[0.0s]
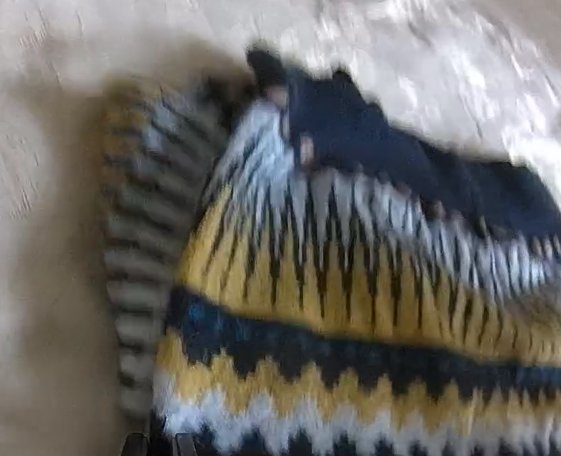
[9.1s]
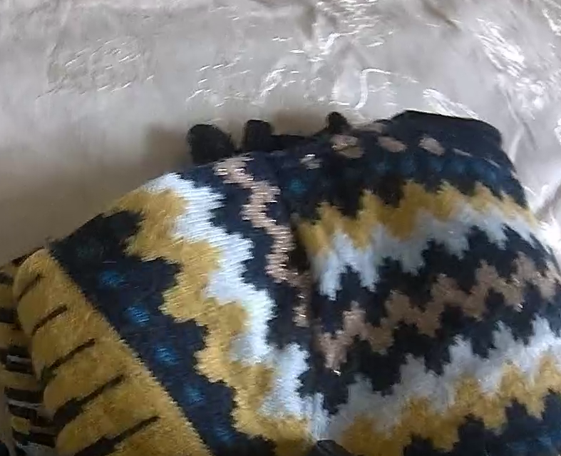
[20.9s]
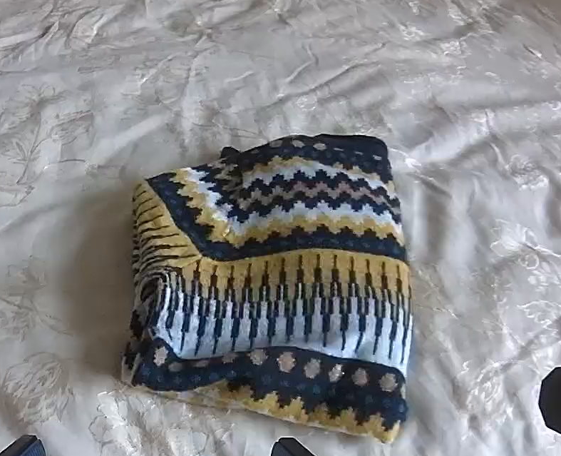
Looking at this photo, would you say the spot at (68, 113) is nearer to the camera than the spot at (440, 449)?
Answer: no
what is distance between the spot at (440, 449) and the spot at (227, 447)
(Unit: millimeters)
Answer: 149 millimetres
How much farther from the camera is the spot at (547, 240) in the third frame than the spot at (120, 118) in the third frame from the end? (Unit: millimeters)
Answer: 272 millimetres
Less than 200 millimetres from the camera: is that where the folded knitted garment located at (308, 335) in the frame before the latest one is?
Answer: yes
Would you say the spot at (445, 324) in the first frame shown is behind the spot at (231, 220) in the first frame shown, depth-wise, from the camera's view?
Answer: yes
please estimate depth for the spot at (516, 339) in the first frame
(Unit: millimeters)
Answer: 267 millimetres
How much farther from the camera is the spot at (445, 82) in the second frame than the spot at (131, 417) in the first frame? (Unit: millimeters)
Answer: 161 millimetres
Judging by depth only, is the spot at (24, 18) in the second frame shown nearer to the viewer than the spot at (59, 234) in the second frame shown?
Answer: no
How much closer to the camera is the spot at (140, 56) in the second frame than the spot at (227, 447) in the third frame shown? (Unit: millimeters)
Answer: 78 millimetres
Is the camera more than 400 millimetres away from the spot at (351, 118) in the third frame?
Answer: yes
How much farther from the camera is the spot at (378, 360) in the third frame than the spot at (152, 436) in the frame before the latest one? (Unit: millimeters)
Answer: 216 millimetres
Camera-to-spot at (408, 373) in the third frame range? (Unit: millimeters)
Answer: 368 millimetres
